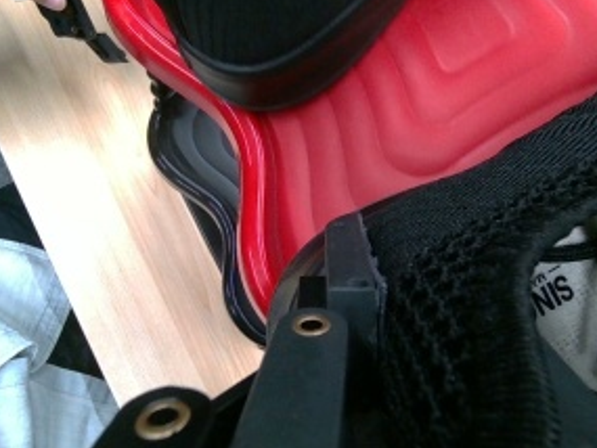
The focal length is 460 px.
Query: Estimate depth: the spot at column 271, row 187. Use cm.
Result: About 23.2 centimeters.
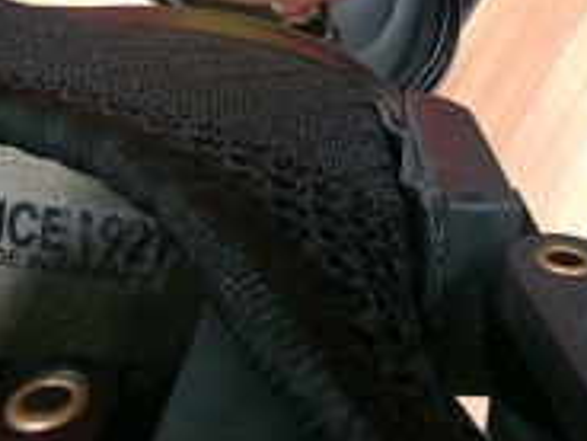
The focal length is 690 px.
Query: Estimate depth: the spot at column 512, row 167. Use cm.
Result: About 46.3 centimeters.
